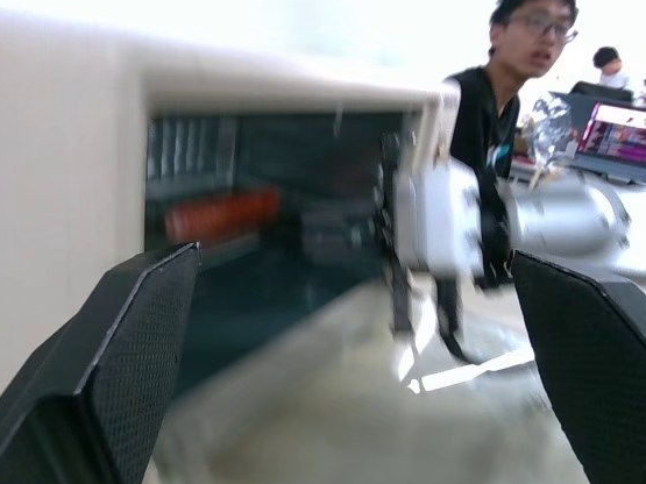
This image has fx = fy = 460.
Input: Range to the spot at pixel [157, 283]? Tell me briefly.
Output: The spot at pixel [157, 283] is at a depth of 3.1 in.
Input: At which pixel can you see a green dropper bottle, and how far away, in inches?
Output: I can't find the green dropper bottle in this picture.
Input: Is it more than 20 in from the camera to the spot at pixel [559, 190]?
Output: no
